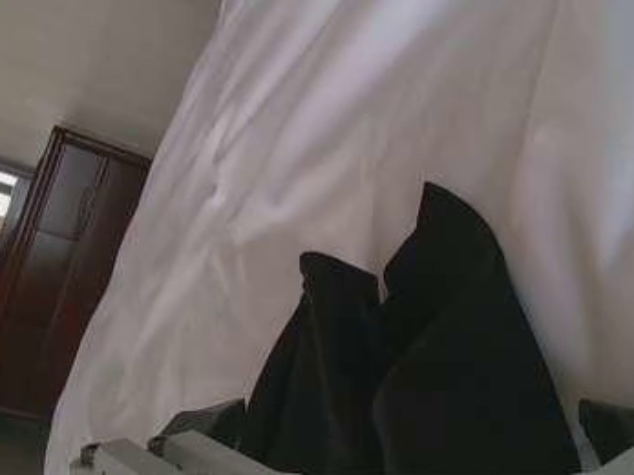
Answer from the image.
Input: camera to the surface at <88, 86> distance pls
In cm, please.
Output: 322.4 cm
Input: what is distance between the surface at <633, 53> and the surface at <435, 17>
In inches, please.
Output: 7.2 in
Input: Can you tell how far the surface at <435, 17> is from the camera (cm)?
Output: 37.7 cm
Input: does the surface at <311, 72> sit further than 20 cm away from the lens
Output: yes
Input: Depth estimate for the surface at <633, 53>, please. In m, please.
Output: 0.208 m
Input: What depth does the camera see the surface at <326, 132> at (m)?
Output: 0.459 m
